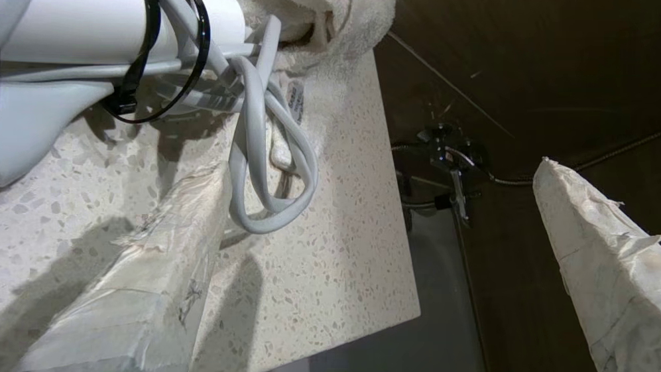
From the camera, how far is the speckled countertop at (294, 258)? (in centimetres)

Estimated at 24.8 centimetres.

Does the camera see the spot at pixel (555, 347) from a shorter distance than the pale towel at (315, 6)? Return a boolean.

false

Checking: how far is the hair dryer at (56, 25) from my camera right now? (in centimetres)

Estimated at 12.4 centimetres.

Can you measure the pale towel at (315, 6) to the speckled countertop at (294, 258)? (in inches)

Best guess: 5.6 inches.

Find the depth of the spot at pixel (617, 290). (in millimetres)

The spot at pixel (617, 290) sits about 88 millimetres away.

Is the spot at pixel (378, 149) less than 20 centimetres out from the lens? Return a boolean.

false

